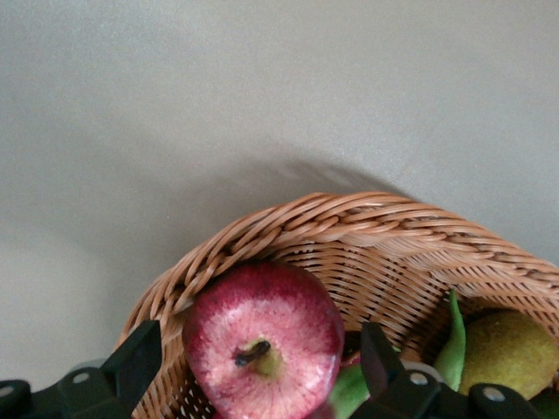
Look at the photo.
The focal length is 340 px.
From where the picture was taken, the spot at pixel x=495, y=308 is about 23.4 centimetres away.
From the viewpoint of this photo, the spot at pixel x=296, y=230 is 15.1 centimetres away.
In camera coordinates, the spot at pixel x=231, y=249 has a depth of 15.2 centimetres.
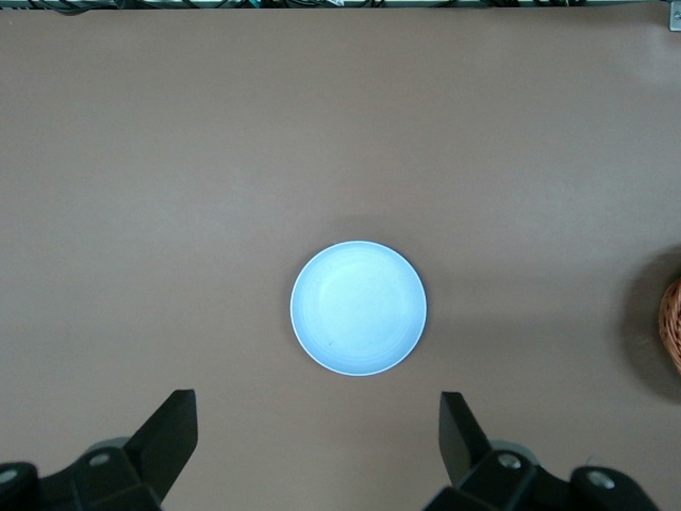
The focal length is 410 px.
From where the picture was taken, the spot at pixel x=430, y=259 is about 62.2 centimetres away.
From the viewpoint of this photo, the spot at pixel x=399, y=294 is 61.6 centimetres away.
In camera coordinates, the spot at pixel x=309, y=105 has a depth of 61.5 centimetres.
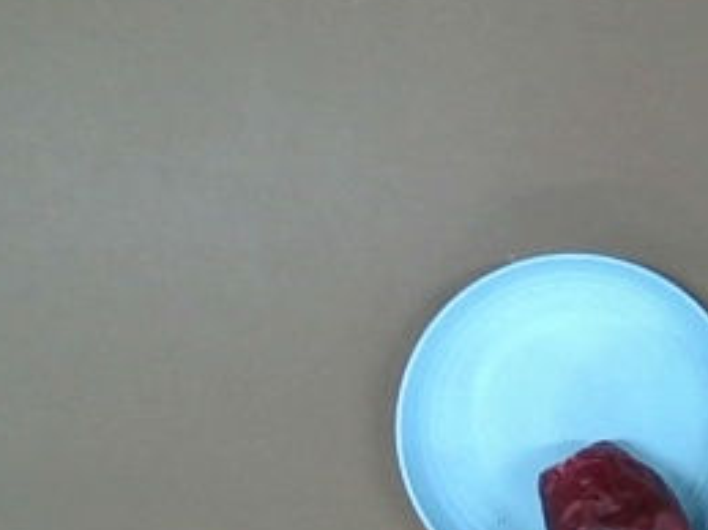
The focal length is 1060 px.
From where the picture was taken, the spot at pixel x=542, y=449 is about 59.8 centimetres away.
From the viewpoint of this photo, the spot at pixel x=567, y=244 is 60.1 centimetres away.
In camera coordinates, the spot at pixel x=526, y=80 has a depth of 60.4 centimetres.
